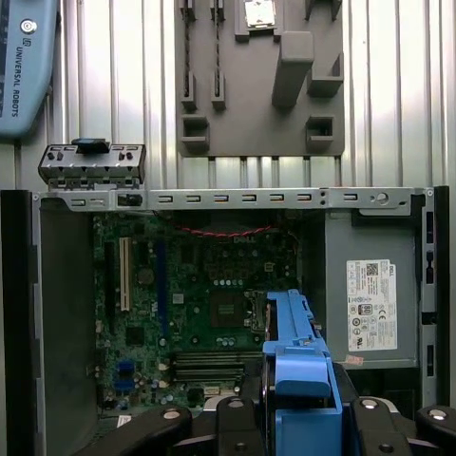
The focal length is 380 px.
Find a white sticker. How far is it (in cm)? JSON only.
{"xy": [371, 304], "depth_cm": 32.0}
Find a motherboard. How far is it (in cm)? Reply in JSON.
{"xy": [206, 304], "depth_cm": 45.3}
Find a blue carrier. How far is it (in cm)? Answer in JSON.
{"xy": [295, 365], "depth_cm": 12.2}
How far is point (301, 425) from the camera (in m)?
0.11
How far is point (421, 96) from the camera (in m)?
0.48
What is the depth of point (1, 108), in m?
0.43
